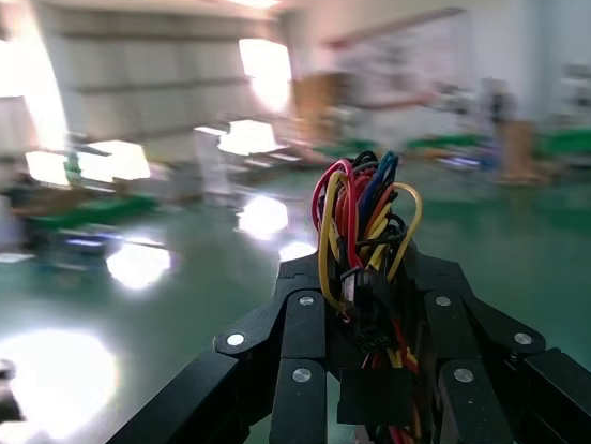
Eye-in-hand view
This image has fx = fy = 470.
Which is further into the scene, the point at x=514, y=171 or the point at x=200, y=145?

The point at x=200, y=145.

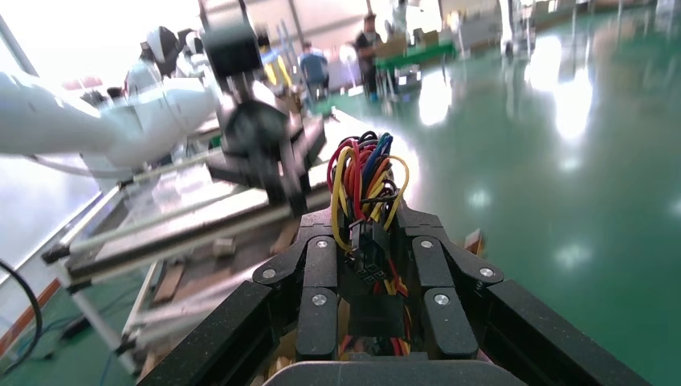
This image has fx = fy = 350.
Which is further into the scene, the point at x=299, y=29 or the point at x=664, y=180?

The point at x=299, y=29.

